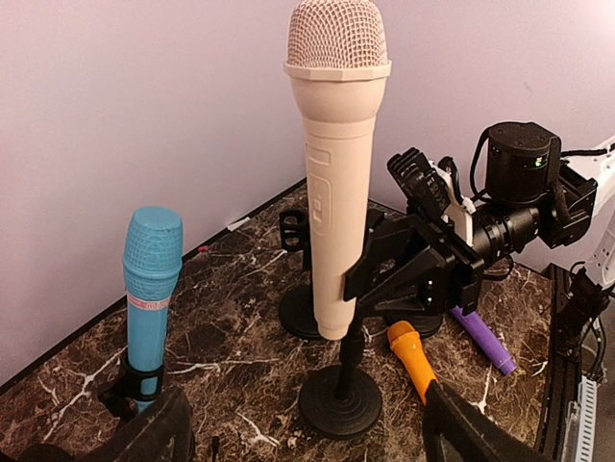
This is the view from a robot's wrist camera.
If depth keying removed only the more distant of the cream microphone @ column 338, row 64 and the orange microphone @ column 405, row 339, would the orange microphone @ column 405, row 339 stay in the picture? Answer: no
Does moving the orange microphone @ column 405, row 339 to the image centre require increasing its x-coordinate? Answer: no
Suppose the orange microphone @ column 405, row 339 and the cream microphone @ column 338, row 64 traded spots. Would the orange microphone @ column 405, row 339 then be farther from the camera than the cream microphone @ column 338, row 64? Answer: no
